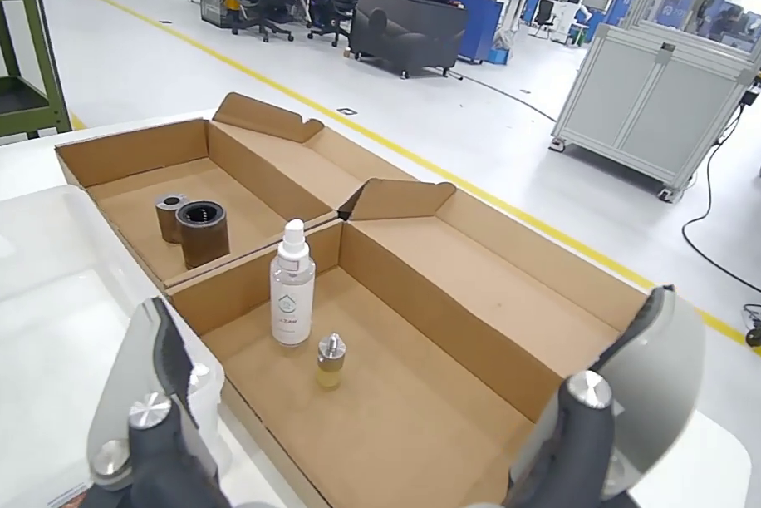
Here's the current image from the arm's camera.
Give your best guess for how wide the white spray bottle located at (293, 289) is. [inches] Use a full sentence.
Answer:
Side to side, the width of the white spray bottle located at (293, 289) is about 1.5 inches.
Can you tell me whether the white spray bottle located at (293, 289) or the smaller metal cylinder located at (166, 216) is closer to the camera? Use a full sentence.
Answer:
Between the white spray bottle located at (293, 289) and the smaller metal cylinder located at (166, 216), the one more in the foreground is the white spray bottle.
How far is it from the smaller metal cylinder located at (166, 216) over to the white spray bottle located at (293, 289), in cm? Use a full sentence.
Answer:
distance from the smaller metal cylinder located at (166, 216) to the white spray bottle located at (293, 289) is roughly 22.2 centimetres
